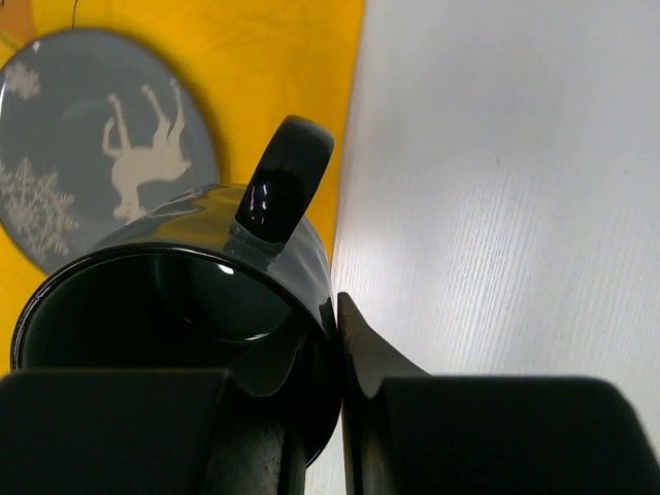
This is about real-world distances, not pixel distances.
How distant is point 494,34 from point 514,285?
0.178 m

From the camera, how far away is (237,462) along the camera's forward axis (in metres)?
0.048

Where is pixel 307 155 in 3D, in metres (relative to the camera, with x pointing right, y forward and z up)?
(-0.006, 0.097, 0.022)

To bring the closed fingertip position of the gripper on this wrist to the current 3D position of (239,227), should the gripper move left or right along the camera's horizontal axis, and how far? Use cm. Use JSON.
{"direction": "left", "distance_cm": 2.0}

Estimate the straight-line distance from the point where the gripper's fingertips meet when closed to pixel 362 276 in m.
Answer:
0.174

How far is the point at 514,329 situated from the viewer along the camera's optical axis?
1.026 feet

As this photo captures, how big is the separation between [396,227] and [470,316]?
0.092 meters

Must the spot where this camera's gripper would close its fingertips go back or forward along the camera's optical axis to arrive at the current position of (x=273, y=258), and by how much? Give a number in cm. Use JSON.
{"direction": "back", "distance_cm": 4.4}

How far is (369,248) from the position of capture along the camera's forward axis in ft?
1.031

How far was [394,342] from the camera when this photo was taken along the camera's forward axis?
332 mm

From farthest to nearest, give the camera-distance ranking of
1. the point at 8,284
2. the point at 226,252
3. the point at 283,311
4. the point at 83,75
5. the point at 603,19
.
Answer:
the point at 8,284
the point at 83,75
the point at 603,19
the point at 283,311
the point at 226,252

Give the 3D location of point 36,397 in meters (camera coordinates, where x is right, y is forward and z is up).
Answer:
(-0.024, 0.032, -0.012)

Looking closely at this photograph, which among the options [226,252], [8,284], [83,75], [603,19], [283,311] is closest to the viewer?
[226,252]

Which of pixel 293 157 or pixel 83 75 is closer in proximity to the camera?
pixel 293 157

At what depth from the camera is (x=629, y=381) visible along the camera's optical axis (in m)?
0.308

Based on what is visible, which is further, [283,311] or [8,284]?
[8,284]

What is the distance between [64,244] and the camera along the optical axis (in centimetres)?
35.0

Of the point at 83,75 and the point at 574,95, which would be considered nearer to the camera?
the point at 574,95

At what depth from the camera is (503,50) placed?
27.0 cm

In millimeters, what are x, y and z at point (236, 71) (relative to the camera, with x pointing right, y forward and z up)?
(-70, 295, 129)

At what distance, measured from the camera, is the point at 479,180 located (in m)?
0.291

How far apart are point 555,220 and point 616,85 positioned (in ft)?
0.313

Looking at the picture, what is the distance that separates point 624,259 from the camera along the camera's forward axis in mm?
289

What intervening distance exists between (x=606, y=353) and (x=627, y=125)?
6.62 inches

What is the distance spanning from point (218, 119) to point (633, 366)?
36.9 cm

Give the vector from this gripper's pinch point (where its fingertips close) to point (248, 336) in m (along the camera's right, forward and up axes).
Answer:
(-0.032, 0.018, -0.019)

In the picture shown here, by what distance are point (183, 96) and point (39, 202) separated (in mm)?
168
